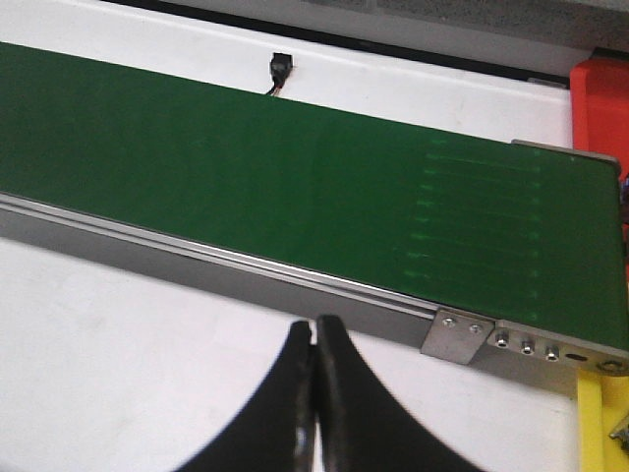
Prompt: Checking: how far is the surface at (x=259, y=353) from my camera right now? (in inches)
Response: 13 in

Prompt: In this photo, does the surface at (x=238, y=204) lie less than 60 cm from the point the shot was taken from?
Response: Yes

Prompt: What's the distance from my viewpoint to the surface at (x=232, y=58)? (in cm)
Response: 52 cm

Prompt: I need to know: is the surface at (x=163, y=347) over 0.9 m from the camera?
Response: No

